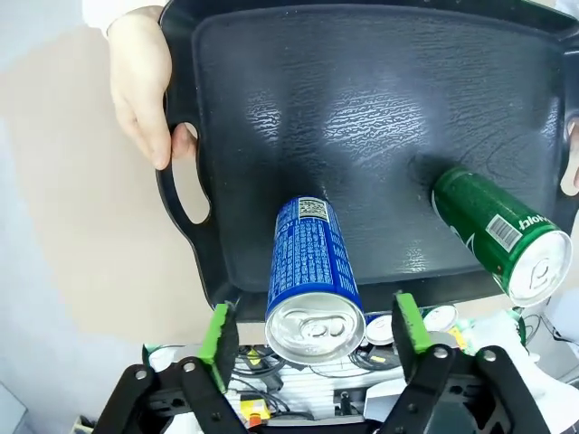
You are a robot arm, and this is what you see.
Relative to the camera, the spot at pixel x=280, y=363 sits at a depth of 77cm.
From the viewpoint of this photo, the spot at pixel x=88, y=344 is 194cm away.
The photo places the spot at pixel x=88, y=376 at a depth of 212cm.
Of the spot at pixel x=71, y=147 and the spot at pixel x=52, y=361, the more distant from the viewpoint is the spot at pixel x=52, y=361.
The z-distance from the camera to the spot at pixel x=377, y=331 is 39cm.
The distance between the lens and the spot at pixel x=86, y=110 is 41cm.
